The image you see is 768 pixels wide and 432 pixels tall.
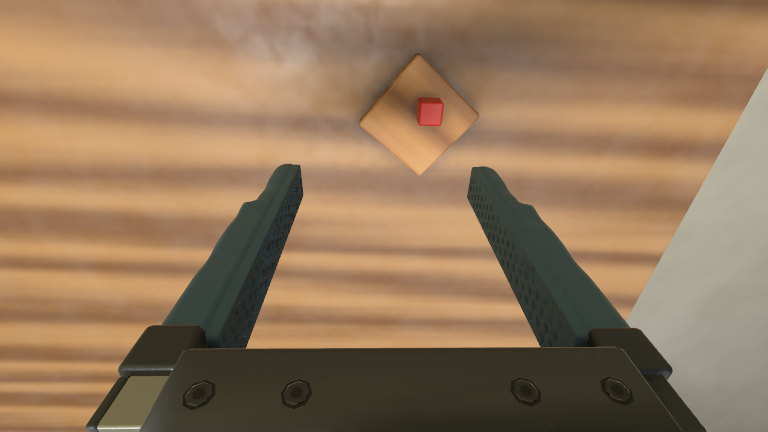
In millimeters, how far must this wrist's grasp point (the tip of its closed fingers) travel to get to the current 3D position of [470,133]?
176

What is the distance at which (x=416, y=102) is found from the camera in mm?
285

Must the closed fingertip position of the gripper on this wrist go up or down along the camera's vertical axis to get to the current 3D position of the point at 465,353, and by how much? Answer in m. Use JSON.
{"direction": "down", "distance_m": 0.042}

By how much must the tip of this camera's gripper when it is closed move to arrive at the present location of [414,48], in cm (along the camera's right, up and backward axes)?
(2.3, 11.8, -10.9)

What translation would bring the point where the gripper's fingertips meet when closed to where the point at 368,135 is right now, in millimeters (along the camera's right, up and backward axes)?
(-15, 56, -145)

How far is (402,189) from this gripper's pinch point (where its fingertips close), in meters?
0.176

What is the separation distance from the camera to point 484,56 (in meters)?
0.281

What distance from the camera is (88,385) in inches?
19.30

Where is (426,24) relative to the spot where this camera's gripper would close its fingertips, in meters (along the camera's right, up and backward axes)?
(0.032, 0.133, -0.101)

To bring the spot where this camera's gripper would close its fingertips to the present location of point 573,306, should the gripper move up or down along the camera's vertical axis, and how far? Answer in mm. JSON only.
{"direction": "down", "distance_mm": 40}

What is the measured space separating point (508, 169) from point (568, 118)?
0.219ft

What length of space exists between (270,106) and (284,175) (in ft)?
0.578

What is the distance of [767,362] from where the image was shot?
176.2cm

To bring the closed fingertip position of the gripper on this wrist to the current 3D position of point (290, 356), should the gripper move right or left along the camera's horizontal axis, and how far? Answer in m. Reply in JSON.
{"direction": "left", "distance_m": 0.018}

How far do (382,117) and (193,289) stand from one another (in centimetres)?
23.2

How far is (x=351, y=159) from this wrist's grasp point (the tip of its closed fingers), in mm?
164

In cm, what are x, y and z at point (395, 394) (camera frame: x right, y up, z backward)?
(0.2, -2.9, -5.5)

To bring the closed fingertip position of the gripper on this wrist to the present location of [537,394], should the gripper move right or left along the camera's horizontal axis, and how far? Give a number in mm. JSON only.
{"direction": "right", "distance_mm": 24}

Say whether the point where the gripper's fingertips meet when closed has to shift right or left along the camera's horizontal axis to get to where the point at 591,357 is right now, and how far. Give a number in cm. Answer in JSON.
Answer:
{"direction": "right", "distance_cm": 3.6}

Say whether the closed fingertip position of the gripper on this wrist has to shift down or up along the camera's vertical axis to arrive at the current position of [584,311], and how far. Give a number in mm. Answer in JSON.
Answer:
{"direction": "down", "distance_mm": 40}
